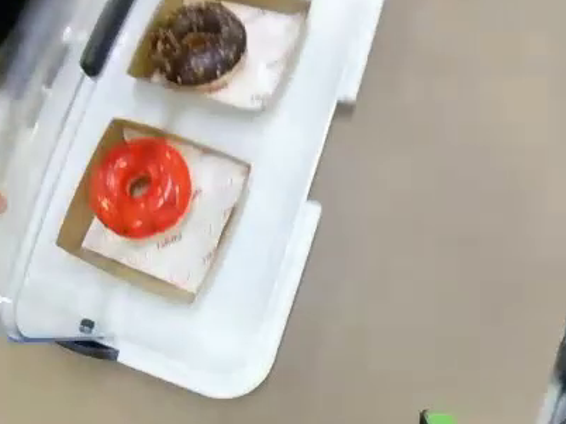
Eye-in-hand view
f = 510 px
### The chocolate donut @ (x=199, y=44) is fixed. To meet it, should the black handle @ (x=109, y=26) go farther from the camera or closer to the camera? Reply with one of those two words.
farther

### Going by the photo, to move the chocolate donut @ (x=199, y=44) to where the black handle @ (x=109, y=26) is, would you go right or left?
left

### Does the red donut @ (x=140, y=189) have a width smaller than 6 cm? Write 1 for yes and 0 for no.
0

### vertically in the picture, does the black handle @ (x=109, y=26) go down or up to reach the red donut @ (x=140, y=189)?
down

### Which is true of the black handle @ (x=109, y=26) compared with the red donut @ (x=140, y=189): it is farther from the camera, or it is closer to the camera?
closer

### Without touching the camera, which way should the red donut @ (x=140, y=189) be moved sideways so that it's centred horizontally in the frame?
right

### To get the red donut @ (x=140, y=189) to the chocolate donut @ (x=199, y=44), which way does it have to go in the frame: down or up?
up

